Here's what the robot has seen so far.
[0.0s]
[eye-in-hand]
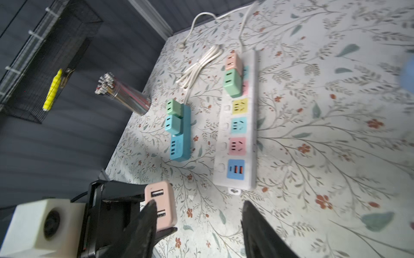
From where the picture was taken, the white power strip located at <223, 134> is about 12.5 inches away.
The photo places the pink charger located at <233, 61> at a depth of 12.3 inches.
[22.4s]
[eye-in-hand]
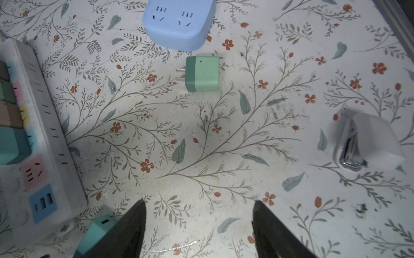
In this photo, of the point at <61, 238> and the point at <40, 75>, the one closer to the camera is the point at <61, 238>.
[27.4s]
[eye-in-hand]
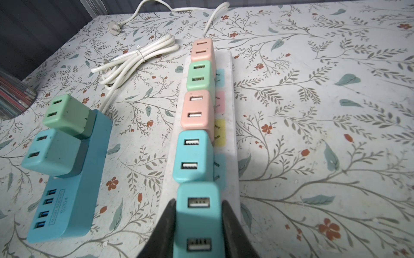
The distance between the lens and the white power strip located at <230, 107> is 7.1 inches.
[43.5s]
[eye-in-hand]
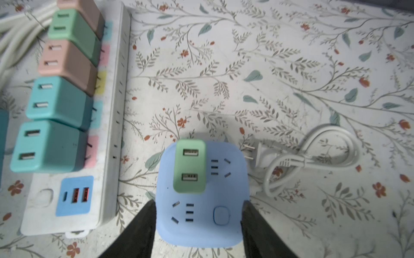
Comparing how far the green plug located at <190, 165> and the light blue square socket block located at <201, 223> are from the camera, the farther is the light blue square socket block.
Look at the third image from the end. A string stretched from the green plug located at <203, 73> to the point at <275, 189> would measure 6.5 inches.
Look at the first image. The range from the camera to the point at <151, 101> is 25.1 inches.
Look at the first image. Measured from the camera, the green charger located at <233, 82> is 11.5 inches away.
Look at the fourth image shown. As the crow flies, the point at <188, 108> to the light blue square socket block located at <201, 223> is 5.3 inches.
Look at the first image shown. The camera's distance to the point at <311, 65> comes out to 11.3 inches.
